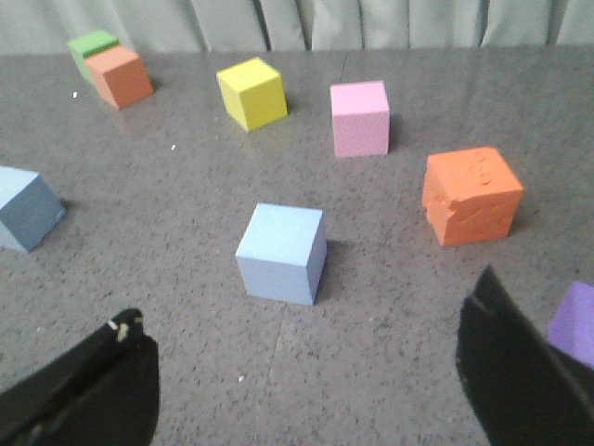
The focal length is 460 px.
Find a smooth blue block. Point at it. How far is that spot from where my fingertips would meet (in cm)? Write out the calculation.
Where the fingertips would meet: pixel (305, 337), depth ≈ 11.7 cm
Smooth blue block: pixel (32, 209), depth ≈ 46.9 cm
Ahead = object depth - fingertip depth = 46.9 - 11.7 = 35.2 cm
Right of the fingertips ≈ -26.9 cm
Down from the fingertips ≈ -3.5 cm
Distance = √(ahead² + right² + down²) = √(35.2² + (-26.9)² + (-3.5)²) = 44.4 cm
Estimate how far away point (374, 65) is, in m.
0.666
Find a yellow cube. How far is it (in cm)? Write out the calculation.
Location: (252, 90)
Opposite edges: (242, 62), (265, 124)
Size in pixels = √((265 - 242)² + (124 - 62)²) = 66 px
Physical size ≈ 8.4 cm
Distance from the camera = focal length × physical size / size in pixels = 460 × 8.4 / 66 = 58.5 cm
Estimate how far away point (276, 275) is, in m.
0.369
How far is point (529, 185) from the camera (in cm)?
45.8
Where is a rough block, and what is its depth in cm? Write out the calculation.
Location: (359, 104)
Opposite edges: (358, 83), (363, 155)
Size in pixels = √((363 - 358)² + (155 - 83)²) = 72 px
Physical size ≈ 8.1 cm
Distance from the camera = focal length × physical size / size in pixels = 460 × 8.1 / 72 = 51.8 cm
